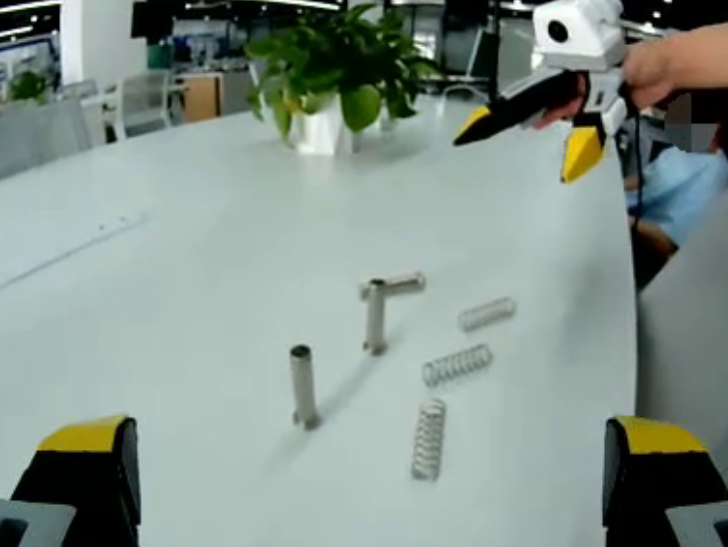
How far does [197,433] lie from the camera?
0.724 ft

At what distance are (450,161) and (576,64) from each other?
49.3 cm

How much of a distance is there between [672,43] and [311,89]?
1.887ft

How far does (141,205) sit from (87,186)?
0.199 m

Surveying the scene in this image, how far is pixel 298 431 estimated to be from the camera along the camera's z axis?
0.230m

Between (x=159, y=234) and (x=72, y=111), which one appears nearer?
(x=159, y=234)

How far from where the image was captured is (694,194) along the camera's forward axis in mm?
832

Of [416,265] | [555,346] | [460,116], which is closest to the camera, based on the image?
[555,346]

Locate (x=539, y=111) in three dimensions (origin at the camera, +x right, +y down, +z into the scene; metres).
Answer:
(0.166, -0.151, 0.338)

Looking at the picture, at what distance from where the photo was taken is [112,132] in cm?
256.2

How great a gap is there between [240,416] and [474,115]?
12.82 inches

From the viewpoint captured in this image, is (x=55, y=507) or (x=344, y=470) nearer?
(x=55, y=507)

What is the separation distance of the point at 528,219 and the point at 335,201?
0.271 m

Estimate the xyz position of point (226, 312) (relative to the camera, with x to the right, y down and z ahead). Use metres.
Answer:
(-0.115, 0.033, 0.329)

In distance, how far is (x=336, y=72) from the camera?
636 mm

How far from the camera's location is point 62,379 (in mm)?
237

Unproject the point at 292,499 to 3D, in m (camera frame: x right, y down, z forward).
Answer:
(-0.037, 0.120, 0.191)

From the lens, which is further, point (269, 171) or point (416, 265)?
point (269, 171)

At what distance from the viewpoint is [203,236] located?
0.448 metres

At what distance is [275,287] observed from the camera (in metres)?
0.367

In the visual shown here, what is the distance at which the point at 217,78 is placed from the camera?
4.194m

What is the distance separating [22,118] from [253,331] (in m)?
1.007

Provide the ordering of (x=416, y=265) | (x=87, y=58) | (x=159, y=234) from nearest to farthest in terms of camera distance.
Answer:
1. (x=416, y=265)
2. (x=159, y=234)
3. (x=87, y=58)
